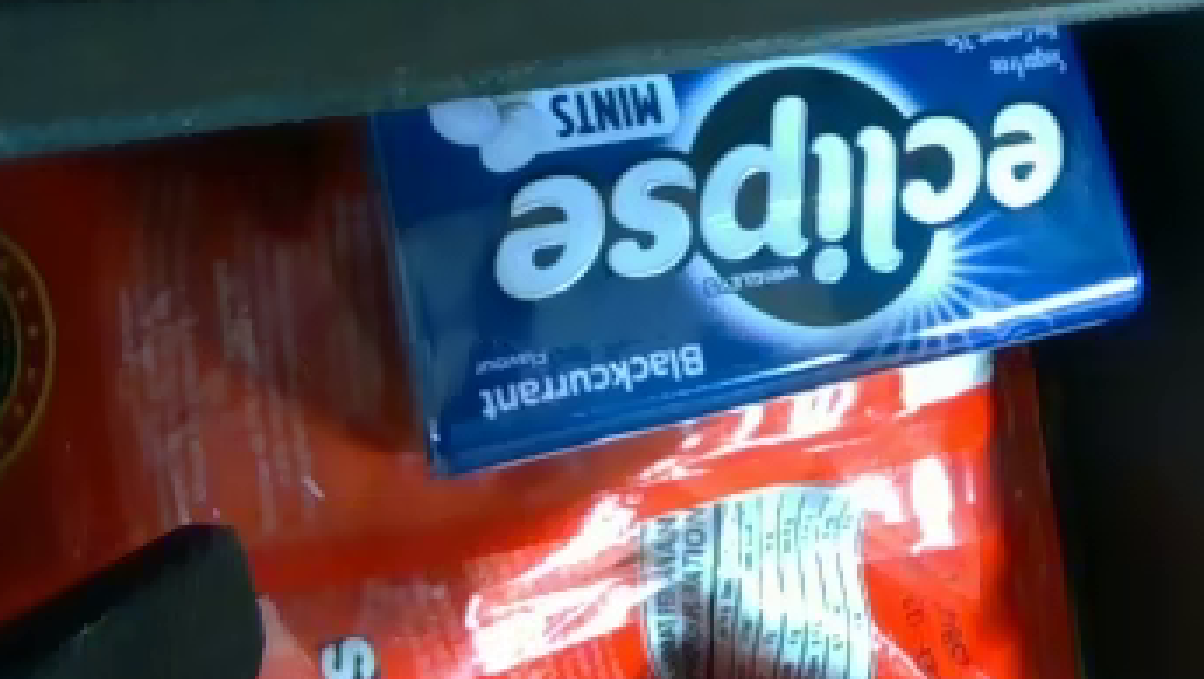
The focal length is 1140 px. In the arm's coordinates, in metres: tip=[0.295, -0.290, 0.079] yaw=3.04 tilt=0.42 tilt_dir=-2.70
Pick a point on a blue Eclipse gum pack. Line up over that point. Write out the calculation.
Blue Eclipse gum pack: pixel (701, 239)
Spot straight below the gripper: (645, 410)
Offset right in the picture: about 0.003 m
Offset up in the picture: about 0.023 m
Picture right, in the arm's axes = (cos(yaw), sin(yaw)) = (cos(3.04), sin(3.04)) = (-0.995, 0.101)
Picture up, in the arm's axes = (-sin(yaw), cos(yaw)) = (-0.101, -0.995)
Move = offset right * picture right + offset up * picture up = 0.003 * (-0.995, 0.101) + 0.023 * (-0.101, -0.995) = (-0.005, -0.023) m
Goal = tip + move = (0.295, -0.290) + (-0.005, -0.023) = (0.290, -0.313) m
Distance to move = sqrt((-0.005)^2 + (-0.023)^2) = 0.024 m
Lined up before the move (within 0.02 m)? 0.024 >= 0.02, so no
